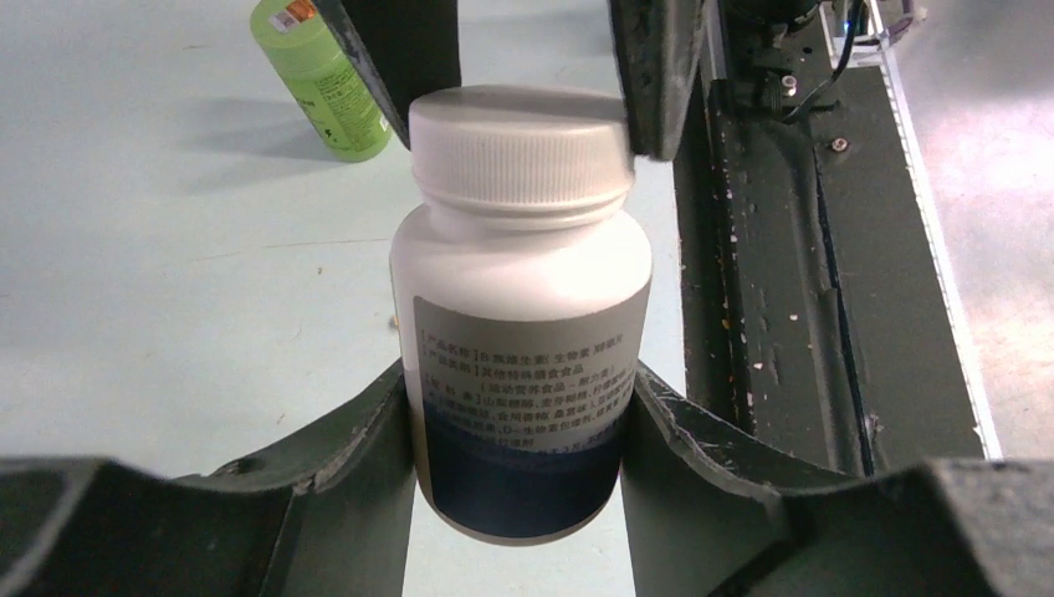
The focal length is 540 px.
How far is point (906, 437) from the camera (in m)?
0.29
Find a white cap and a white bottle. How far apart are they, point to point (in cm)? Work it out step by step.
White cap: at (521, 152), depth ≈ 7.6 cm
White bottle: at (521, 249), depth ≈ 8.3 cm
Offset across the image ≈ 1.3 cm
Depth offset = 8.3 - 7.6 = 0.7 cm
Total distance = sqrt(offset across the image^2 + depth offset^2) = sqrt(1.3^2 + 0.7^2) = 1.5 cm
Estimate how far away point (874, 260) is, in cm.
32.6
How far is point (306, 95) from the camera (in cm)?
32.8
